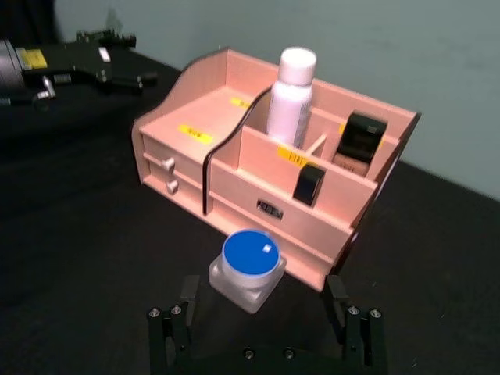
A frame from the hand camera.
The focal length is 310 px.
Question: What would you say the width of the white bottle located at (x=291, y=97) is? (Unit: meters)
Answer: 0.041 meters

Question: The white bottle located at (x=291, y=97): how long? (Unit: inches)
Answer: 3.9 inches

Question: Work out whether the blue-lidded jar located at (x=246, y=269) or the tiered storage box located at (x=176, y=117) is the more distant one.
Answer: the tiered storage box

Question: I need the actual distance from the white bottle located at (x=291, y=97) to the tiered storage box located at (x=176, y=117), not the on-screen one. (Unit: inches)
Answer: 6.3 inches

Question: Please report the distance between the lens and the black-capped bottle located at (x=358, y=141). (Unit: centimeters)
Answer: 30.7 centimeters

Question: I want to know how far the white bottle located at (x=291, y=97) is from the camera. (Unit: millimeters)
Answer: 306 millimeters

